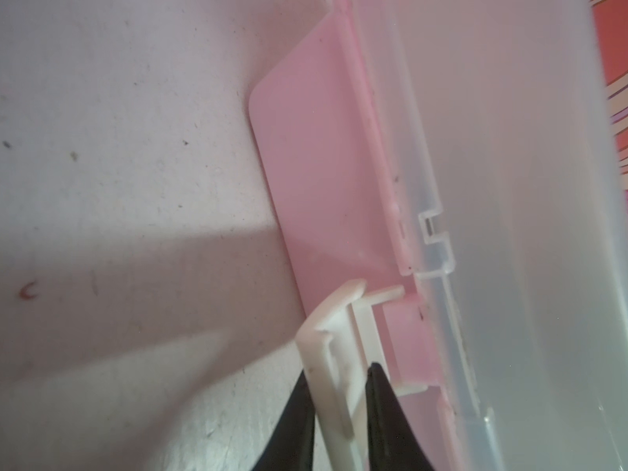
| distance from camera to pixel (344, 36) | 9.2 cm. |
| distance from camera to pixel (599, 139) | 6.8 cm. |
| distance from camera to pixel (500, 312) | 8.4 cm. |
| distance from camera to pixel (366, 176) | 10.1 cm. |
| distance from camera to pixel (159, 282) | 9.8 cm. |
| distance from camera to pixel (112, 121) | 9.4 cm. |
